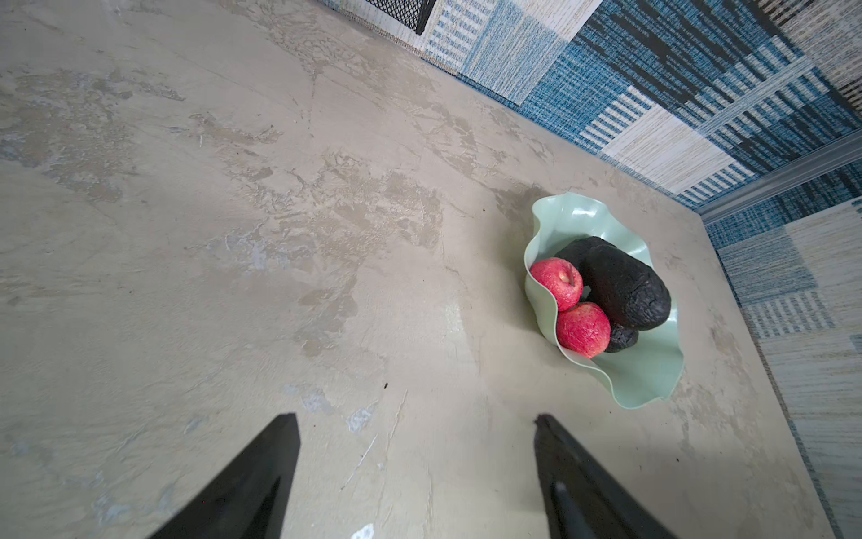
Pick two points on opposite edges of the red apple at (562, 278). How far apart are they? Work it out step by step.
Physical span ≈ 3.9 cm
Opposite edges: (548, 289), (576, 268)
Apparent span = sqrt((576 - 548)^2 + (289 - 268)^2) = 35 px
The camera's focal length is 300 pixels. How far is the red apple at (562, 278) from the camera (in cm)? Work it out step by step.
Distance from the camera = focal length * physical span / apparent span = 300 * 3.9 / 35 = 33.4 cm
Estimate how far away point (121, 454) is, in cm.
17.3
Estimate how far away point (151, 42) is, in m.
0.28
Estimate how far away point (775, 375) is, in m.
0.58
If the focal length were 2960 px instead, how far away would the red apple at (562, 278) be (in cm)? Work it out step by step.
Distance from the camera = focal length * physical span / apparent span = 2960 * 3.9 / 35 = 329.8 cm
